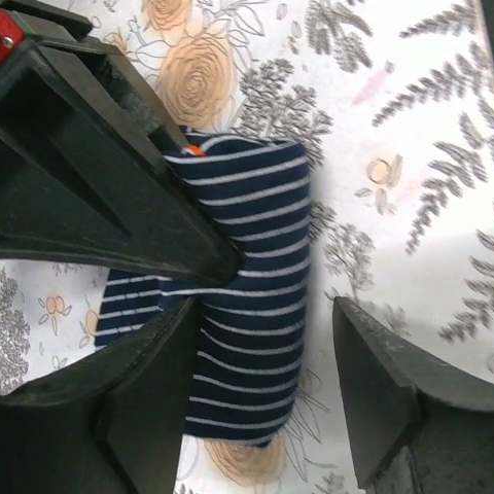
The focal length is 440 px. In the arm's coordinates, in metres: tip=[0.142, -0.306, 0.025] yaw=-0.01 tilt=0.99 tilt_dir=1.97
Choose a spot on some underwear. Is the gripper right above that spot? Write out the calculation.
Underwear: pixel (254, 279)
Going straight down, the gripper lands at: (265, 307)
Gap right in the picture ~ 0.001 m
Gap up in the picture ~ 0.009 m
Picture right, in the arm's axes = (cos(yaw), sin(yaw)) = (cos(-0.01), sin(-0.01)) = (1.000, -0.010)
Picture up, in the arm's axes = (-sin(yaw), cos(yaw)) = (0.010, 1.000)
Move = gap right * picture right + gap up * picture up = 0.001 * (1.000, -0.010) + 0.009 * (0.010, 1.000) = (0.001, 0.009) m
New position = tip + move = (0.142, -0.306) + (0.001, 0.009) = (0.143, -0.297) m
Length of the move = sqrt(0.001**2 + 0.009**2) = 0.009 m
Lined up (within 0.02 m)? 0.009 < 0.02, so yes
